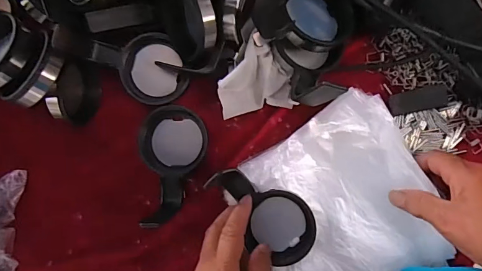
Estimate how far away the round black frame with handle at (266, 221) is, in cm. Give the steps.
Opposite edges: (229, 169), (295, 263)
Real size ~ 11.3 cm
Size in pixels = sqrt((295 - 229)**2 + (263 - 169)**2) = 115 px
Focal length ~ 380 px
Distance = focal length * real size / size in pixels = 380 * 11.3 / 115 = 37.3 cm
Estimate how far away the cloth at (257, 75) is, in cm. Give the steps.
Opposite edges: (256, 32), (271, 105)
Real size ~ 7.3 cm
Size in pixels = sqrt((271 - 256)**2 + (105 - 32)**2) = 75 px
Distance = focal length * real size / size in pixels = 380 * 7.3 / 75 = 37.0 cm
